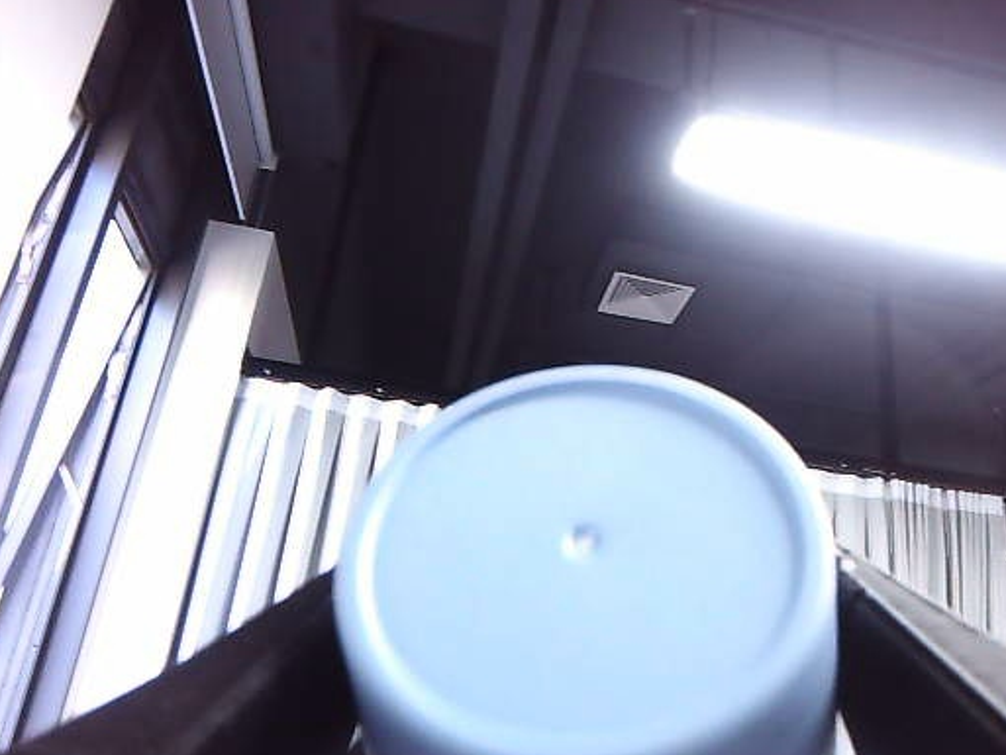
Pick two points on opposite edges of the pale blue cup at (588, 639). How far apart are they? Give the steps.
Real size ≈ 5.3 cm
Opposite edges: (353, 683), (835, 594)
Size in the image = √((835 − 353)² + (683 − 594)²) = 490 px
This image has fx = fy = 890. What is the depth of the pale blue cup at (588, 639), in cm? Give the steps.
Distance = focal length × real size ÷ size in the image = 890 × 5.3 ÷ 490 = 9.6 cm
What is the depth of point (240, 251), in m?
3.31
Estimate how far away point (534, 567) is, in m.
0.10
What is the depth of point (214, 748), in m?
0.09
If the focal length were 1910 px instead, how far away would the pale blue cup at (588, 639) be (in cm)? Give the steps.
Distance = focal length × real size ÷ size in the image = 1910 × 5.3 ÷ 490 = 20.7 cm
